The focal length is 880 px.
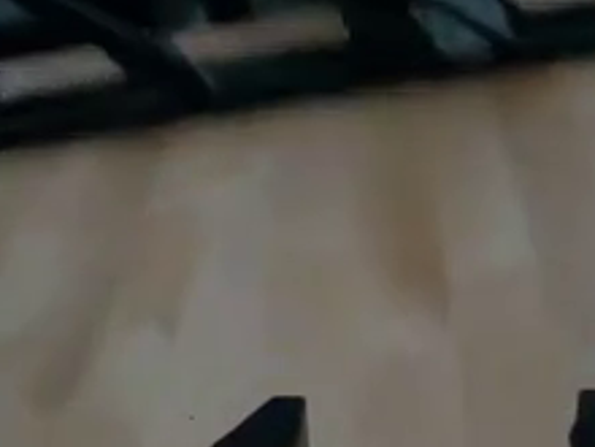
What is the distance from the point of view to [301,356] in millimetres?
384

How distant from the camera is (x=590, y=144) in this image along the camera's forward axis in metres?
0.499

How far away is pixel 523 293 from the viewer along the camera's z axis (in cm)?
39.3

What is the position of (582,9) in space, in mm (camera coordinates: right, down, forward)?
(209, -155, 637)

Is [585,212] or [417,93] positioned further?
[417,93]

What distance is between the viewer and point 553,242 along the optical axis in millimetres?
424

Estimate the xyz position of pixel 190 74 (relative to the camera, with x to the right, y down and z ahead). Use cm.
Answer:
(-7.5, -10.5, 63.6)

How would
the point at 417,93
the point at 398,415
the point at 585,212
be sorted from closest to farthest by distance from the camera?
the point at 398,415
the point at 585,212
the point at 417,93

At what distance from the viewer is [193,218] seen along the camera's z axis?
1.667 ft

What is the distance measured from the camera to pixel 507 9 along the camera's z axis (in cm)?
63.4

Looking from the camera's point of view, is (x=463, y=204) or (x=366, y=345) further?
(x=463, y=204)

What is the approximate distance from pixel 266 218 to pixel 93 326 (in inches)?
4.55

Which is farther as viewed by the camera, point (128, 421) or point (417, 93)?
point (417, 93)

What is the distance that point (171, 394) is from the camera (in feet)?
1.239

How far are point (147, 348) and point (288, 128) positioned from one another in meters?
0.230

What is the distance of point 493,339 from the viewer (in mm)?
369

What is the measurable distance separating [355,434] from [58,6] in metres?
0.407

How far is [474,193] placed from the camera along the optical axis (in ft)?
1.565

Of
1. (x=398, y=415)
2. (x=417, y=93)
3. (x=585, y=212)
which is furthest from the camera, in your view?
(x=417, y=93)

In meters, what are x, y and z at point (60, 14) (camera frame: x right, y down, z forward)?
(-0.161, -0.142, 0.620)

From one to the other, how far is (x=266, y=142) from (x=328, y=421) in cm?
27.3

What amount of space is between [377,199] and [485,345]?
0.143 meters

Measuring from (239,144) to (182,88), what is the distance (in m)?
0.082
